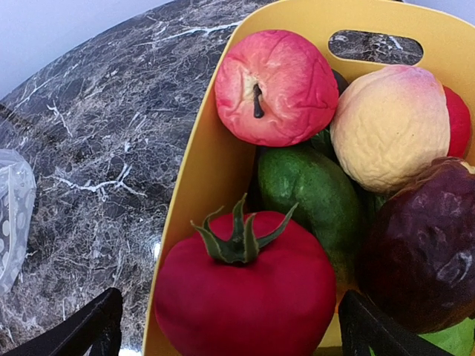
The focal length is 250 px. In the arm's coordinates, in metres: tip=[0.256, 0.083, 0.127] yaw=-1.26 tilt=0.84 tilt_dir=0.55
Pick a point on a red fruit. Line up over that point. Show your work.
Red fruit: at (234, 303)
Going straight down, the gripper lands at: (231, 307)
Offset right in the image ≈ 0.006 m
Offset up in the image ≈ 0.003 m
Image right, in the arm's axes = (cos(yaw), sin(yaw)) = (cos(-1.26), sin(-1.26)) = (0.306, -0.952)
Image up, in the arm's axes = (-sin(yaw), cos(yaw)) = (0.952, 0.306)
Move = offset right × image right + offset up × image up = 0.006 × (0.306, -0.952) + 0.003 × (0.952, 0.306) = (0.005, -0.005) m
Target = tip + move = (0.256, 0.083) + (0.005, -0.005) = (0.261, 0.078) m
Distance to move = √(0.005² + (-0.005)²) = 0.007 m
Lined up to begin with (within 0.02 m)? 0.007 < 0.02, so yes
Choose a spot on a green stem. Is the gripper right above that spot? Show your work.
Green stem: at (243, 248)
Going straight down, the gripper lands at: (231, 307)
Offset right in the image ≈ 0.006 m
Offset up in the image ≈ 0.023 m
Image right, in the arm's axes = (cos(yaw), sin(yaw)) = (cos(-1.26), sin(-1.26)) = (0.306, -0.952)
Image up, in the arm's axes = (-sin(yaw), cos(yaw)) = (0.952, 0.306)
Move = offset right × image right + offset up × image up = 0.006 × (0.306, -0.952) + 0.023 × (0.952, 0.306) = (0.024, 0.001) m
Target = tip + move = (0.256, 0.083) + (0.024, 0.001) = (0.280, 0.084) m
Distance to move = √(0.024² + 0.001²) = 0.024 m
Lined up (within 0.02 m)? 0.024 ≥ 0.02, so no
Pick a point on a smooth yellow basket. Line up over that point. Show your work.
Smooth yellow basket: at (213, 179)
Going straight down, the gripper lands at: (231, 307)
Offset right in the image ≈ -0.017 m
Offset up in the image ≈ 0.064 m
Image right, in the arm's axes = (cos(yaw), sin(yaw)) = (cos(-1.26), sin(-1.26)) = (0.306, -0.952)
Image up, in the arm's axes = (-sin(yaw), cos(yaw)) = (0.952, 0.306)
Move = offset right × image right + offset up × image up = -0.017 × (0.306, -0.952) + 0.064 × (0.952, 0.306) = (0.056, 0.036) m
Target = tip + move = (0.256, 0.083) + (0.056, 0.036) = (0.312, 0.119) m
Distance to move = √(0.056² + 0.036²) = 0.067 m
Lined up to begin with (within 0.02 m)? 0.067 ≥ 0.02, so no
